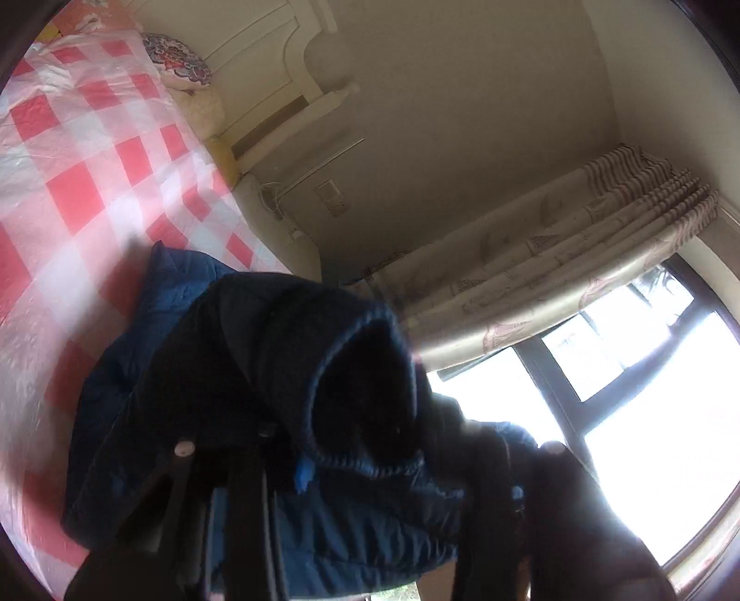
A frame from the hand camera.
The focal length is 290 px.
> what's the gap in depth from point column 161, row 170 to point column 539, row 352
around 0.836 metres
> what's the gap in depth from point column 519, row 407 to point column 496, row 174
around 0.214 metres
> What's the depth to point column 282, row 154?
around 1.034 metres
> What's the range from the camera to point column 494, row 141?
around 1.139 metres
